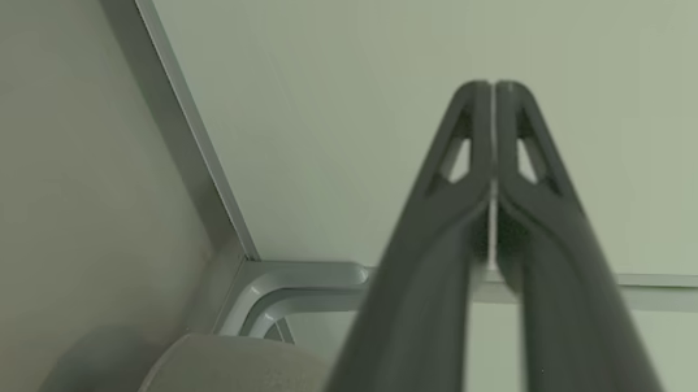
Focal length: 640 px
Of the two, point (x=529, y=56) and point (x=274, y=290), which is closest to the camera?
point (x=529, y=56)
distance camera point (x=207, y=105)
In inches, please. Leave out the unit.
32
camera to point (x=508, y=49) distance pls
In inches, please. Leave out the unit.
25
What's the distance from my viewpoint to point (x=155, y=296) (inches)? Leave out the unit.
36
